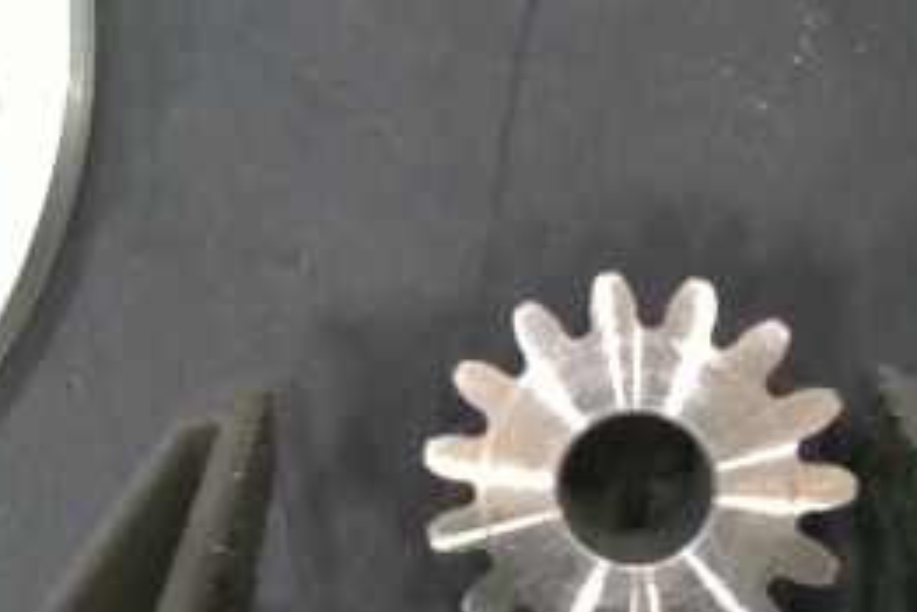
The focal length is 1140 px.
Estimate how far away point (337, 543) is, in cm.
14.0
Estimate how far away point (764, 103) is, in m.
0.129
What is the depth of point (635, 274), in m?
0.132
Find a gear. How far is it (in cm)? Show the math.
Location: (635, 470)
Endpoints: (482, 433), (812, 538)
Apparent size = sqrt((812 - 482)^2 + (538 - 433)^2) = 346 px
Physical size ≈ 3.4 cm
Depth = focal length * physical size / apparent size = 1140 * 3.4 / 346 = 11.2 cm
